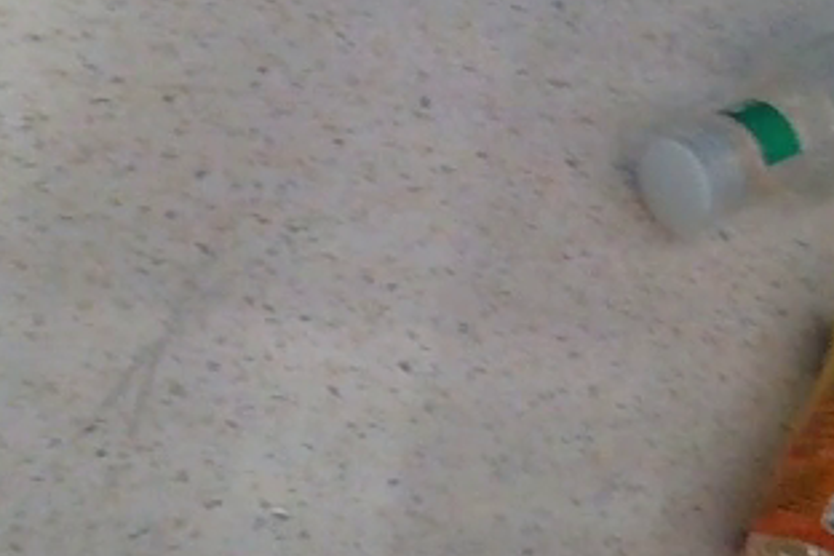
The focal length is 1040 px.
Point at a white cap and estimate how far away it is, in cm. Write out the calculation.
Pixel: (690, 175)
Edge pixels: (641, 195), (745, 160)
Apparent size = sqrt((745 - 641)**2 + (195 - 160)**2) = 110 px
Physical size ~ 4.0 cm
Distance from the camera = focal length * physical size / apparent size = 1040 * 4.0 / 110 = 37.8 cm
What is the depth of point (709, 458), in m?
0.39
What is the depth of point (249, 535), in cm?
32.3
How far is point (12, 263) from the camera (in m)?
0.33
